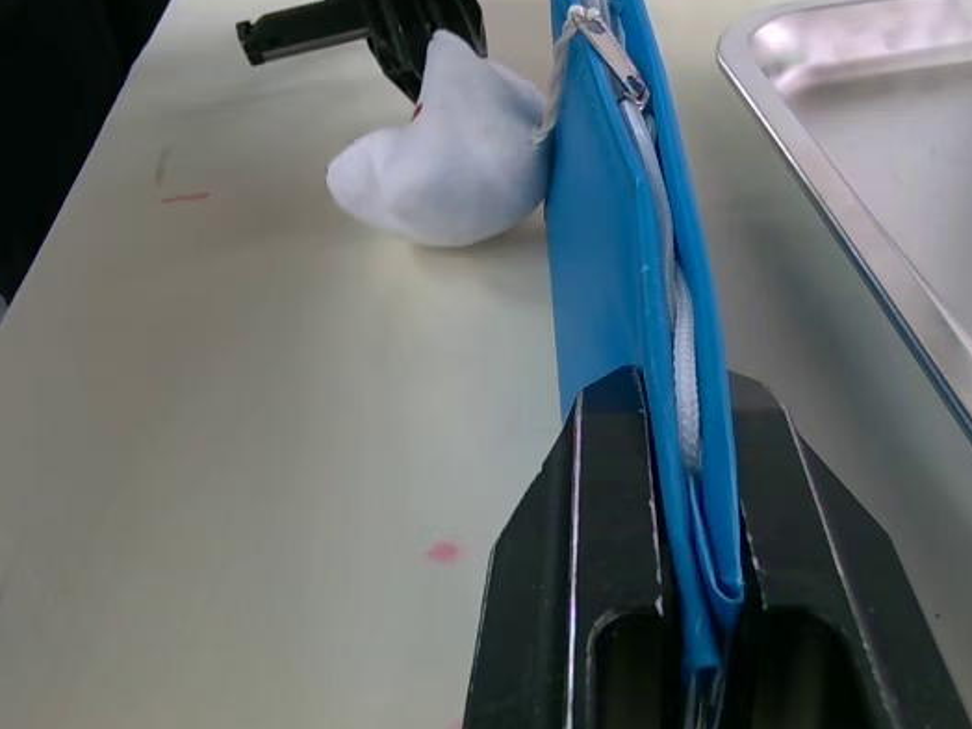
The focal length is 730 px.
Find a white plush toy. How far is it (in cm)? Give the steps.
Pixel: (453, 179)
Endpoints: (397, 232), (519, 78)
Span in the image = sqrt((519 - 397)**2 + (232 - 78)**2) = 196 px
True span ~ 5.2 cm
Distance from the camera = focal length * true span / span in the image = 730 * 5.2 / 196 = 19.4 cm
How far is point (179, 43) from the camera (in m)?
0.372
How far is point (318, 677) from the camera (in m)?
0.135
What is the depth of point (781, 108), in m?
0.221
